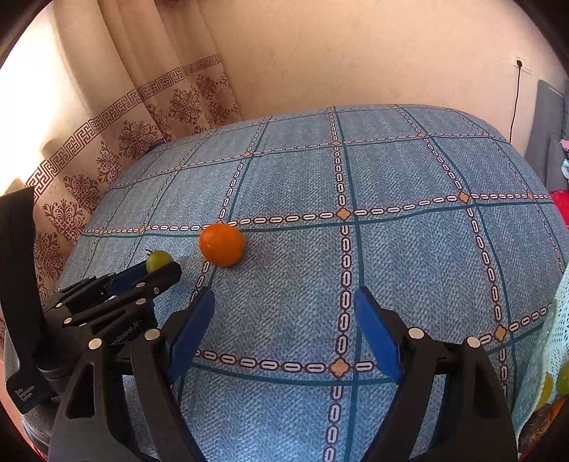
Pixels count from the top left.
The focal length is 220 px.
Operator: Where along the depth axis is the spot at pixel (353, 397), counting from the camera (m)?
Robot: 0.103 metres
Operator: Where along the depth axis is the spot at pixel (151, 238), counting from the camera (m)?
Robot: 0.236 metres
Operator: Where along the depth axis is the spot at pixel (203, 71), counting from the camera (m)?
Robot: 0.738 metres
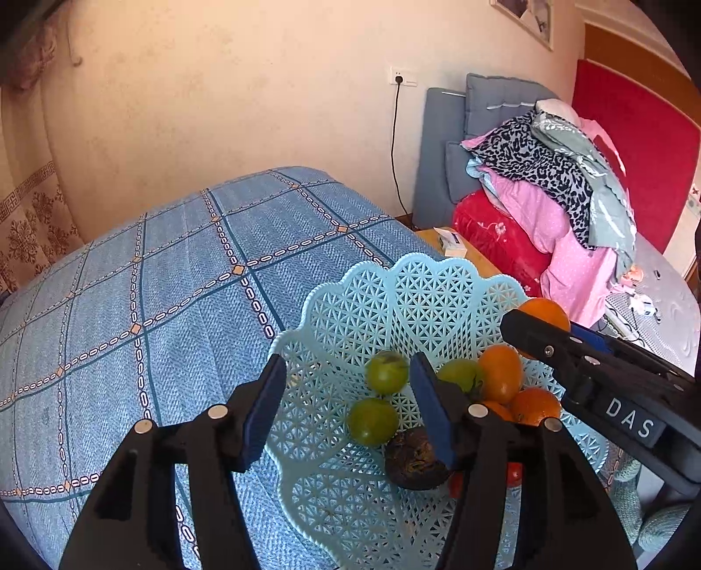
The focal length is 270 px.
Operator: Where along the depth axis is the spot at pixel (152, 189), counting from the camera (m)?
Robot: 0.787 metres
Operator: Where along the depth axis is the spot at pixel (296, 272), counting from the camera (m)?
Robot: 0.258 metres
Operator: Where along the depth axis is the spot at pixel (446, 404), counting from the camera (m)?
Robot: 0.078 metres
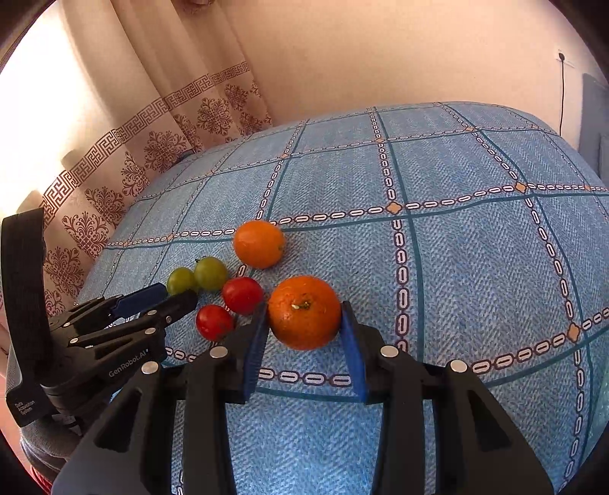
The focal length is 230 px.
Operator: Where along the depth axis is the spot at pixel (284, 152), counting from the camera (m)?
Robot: 0.308 metres
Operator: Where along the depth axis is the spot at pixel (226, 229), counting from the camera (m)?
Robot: 0.235 metres
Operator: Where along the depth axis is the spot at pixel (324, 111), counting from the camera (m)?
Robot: 0.908 metres
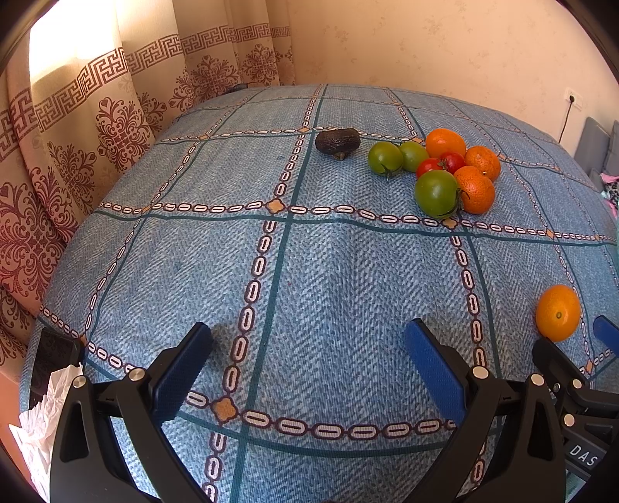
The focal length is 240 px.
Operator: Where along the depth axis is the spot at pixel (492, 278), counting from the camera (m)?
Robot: 0.120 metres
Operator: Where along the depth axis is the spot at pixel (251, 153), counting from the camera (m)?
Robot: 0.221 metres
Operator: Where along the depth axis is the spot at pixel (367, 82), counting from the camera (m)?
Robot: 0.835 metres
